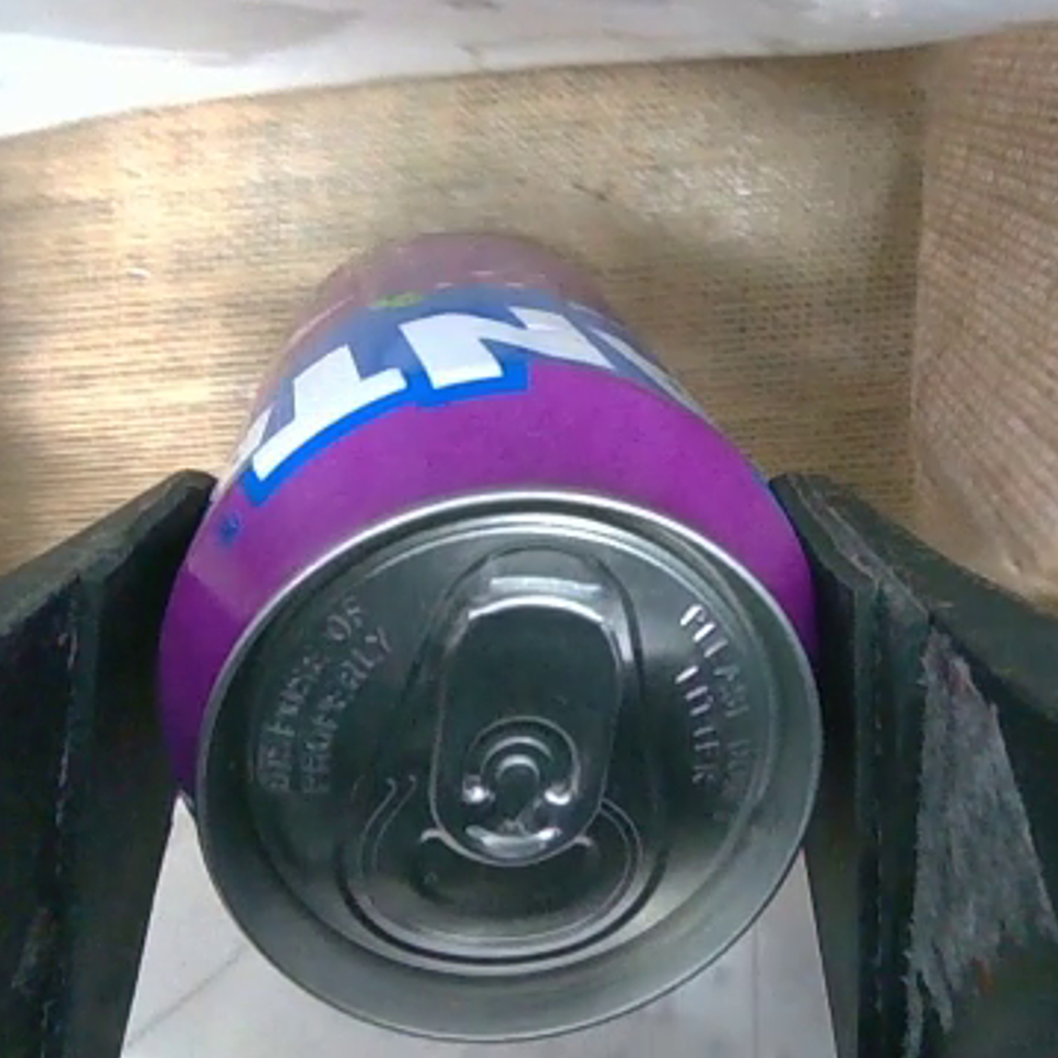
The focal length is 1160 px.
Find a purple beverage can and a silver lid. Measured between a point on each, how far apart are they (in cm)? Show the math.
Purple beverage can: at (493, 705), depth ≈ 9.9 cm
Silver lid: at (508, 782), depth ≈ 10.0 cm
Difference across the image ≈ 0.7 cm
Depth difference = 10.0 - 9.9 = 0.1 cm
Total distance = sqrt(difference across the image^2 + depth difference^2) = sqrt(0.7^2 + 0.1^2) = 0.7 cm
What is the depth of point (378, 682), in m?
0.100
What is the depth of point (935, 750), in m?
0.088
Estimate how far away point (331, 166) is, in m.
0.239
